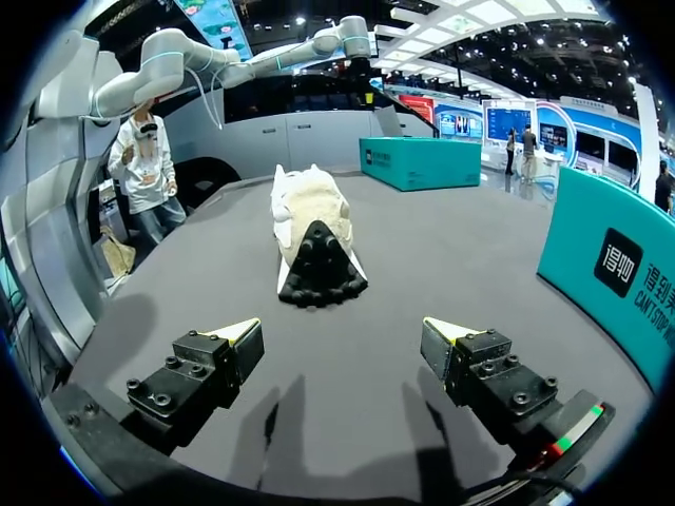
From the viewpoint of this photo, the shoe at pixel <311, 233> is 18 cm away.
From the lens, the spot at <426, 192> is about 55 cm away.
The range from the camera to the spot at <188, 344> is 6 cm.
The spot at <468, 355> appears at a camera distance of 6 cm.
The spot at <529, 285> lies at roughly 19 cm from the camera.
